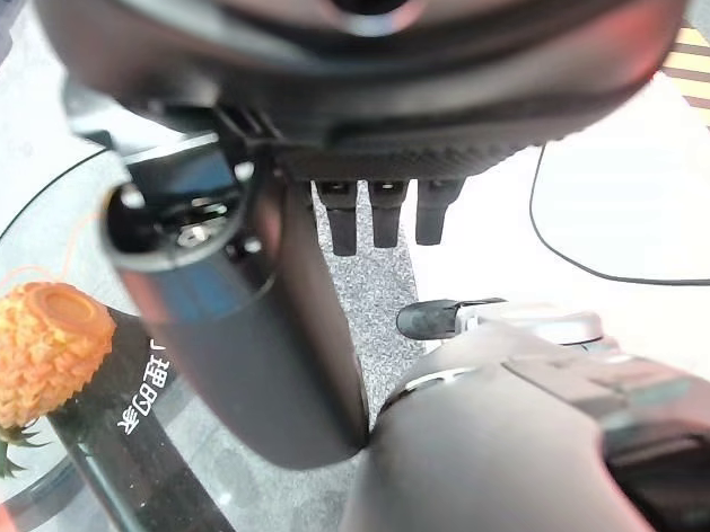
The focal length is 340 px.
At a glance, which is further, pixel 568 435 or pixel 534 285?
pixel 534 285

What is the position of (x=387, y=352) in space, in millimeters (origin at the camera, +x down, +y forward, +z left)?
(151, 592, -57)

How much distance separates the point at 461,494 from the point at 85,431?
0.406m

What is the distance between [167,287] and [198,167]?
0.060ft

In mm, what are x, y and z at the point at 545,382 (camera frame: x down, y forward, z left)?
(26, 75, -42)

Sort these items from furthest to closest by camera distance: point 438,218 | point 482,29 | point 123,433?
point 123,433 → point 438,218 → point 482,29

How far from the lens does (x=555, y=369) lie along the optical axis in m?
0.081

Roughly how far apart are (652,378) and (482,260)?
0.554 meters

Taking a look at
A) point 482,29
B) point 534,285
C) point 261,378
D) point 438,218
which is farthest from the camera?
point 534,285

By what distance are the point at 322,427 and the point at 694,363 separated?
673 mm

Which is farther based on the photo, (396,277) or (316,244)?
(396,277)

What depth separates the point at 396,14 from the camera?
1.56 inches

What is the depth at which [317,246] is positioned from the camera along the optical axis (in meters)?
0.071

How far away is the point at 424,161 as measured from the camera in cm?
6.6

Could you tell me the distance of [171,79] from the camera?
0.044 meters

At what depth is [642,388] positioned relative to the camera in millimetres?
59

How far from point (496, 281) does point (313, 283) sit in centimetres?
57.2

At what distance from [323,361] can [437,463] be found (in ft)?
0.095

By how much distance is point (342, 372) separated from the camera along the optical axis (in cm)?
7.4

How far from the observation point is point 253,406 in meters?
0.064

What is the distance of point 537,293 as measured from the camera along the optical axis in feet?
1.833

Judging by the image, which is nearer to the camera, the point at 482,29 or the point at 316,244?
the point at 482,29

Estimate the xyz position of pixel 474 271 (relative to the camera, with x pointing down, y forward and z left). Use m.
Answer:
(0.009, 0.592, -0.208)
